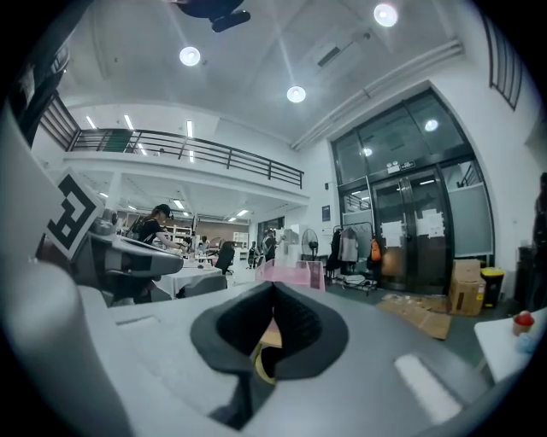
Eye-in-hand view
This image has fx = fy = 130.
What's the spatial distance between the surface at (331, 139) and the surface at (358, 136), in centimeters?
Roughly 97.5 cm in a straight line.
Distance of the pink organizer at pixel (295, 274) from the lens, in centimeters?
73.2 cm.
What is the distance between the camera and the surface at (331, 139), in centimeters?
Depth: 387.1 cm.
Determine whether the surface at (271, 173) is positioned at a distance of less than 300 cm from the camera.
No
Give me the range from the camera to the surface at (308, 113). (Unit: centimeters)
About 346.4 cm.
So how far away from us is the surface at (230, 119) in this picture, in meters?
It's 3.530 m away.
